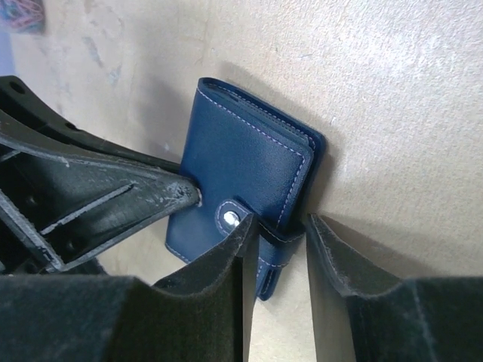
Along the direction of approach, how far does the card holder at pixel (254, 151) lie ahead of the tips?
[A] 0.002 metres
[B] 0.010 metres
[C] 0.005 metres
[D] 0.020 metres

D

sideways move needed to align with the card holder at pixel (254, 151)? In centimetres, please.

Left: 1.2 centimetres.

